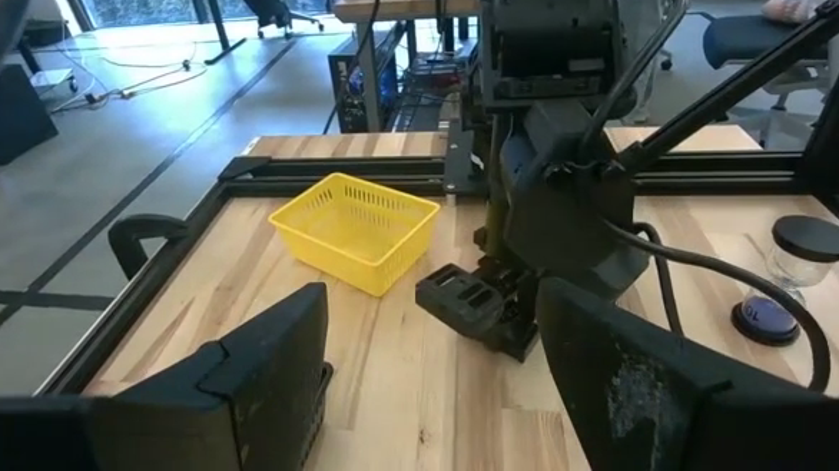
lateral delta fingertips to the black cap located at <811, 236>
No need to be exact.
right: 29 centimeters
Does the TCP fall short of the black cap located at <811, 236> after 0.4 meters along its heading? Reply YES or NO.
NO
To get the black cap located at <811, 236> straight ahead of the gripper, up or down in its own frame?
down
